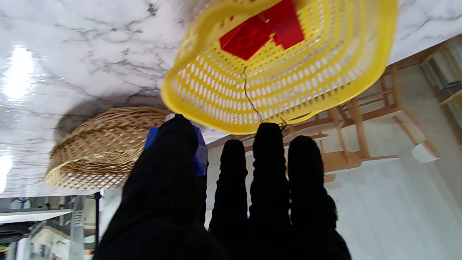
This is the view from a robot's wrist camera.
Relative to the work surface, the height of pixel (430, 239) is 29.2 centimeters.
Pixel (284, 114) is 6.1 centimeters above the work surface.
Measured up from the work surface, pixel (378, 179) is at 14.9 centimeters.
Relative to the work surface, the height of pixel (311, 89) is 4.5 centimeters.
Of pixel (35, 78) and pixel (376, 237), pixel (376, 237) is higher.
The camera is 15.6 centimeters above the work surface.
